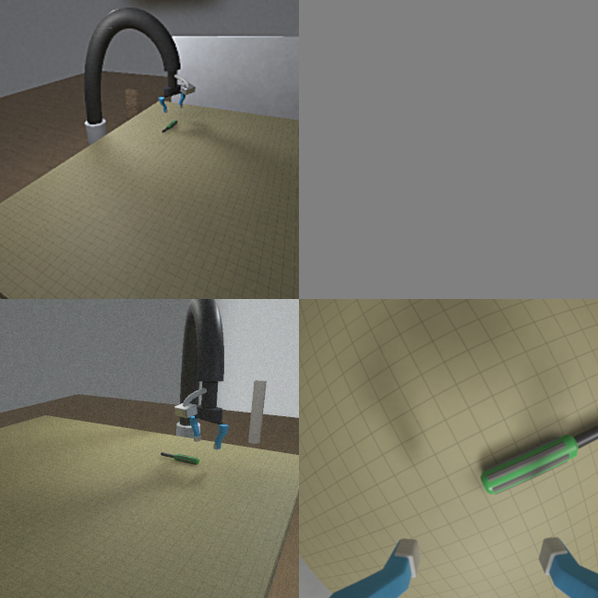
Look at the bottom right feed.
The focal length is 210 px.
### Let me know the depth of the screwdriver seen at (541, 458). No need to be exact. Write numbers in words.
one hundred thirty millimetres

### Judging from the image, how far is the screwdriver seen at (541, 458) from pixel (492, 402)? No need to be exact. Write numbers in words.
fifty-three millimetres

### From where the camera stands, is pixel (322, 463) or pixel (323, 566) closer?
pixel (322, 463)

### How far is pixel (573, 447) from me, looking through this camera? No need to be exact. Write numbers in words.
one hundred twenty-six millimetres

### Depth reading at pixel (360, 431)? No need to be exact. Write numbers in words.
one hundred fifty-nine millimetres

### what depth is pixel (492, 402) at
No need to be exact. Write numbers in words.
one hundred forty-five millimetres

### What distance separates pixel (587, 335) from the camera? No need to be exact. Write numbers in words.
one hundred twenty-five millimetres

